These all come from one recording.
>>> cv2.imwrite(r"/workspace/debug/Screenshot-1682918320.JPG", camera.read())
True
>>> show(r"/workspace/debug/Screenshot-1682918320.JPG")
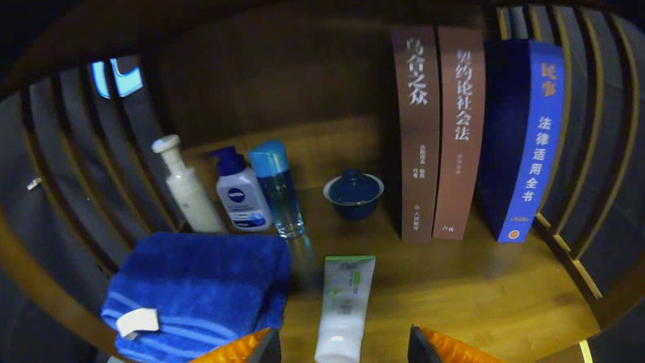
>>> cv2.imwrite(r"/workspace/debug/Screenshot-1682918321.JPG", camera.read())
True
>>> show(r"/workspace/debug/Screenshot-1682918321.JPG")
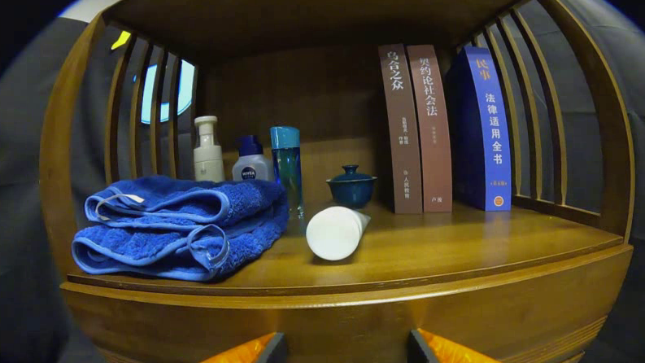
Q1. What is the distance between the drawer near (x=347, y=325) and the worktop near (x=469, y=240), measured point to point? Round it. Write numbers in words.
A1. five inches

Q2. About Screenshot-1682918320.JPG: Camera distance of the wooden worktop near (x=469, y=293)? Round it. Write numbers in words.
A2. eight inches

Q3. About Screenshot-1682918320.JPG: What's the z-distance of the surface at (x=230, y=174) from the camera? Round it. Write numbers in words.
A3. thirteen inches

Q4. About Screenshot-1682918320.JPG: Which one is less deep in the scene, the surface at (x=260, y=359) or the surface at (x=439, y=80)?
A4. the surface at (x=260, y=359)

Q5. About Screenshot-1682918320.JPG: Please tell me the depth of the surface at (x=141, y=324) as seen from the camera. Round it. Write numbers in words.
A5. six inches

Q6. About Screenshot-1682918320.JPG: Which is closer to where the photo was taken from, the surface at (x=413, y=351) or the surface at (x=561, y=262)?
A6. the surface at (x=413, y=351)

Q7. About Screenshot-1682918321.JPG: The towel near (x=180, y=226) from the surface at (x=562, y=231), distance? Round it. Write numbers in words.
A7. thirteen inches

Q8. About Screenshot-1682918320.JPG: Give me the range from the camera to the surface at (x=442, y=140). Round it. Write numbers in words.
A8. nine inches

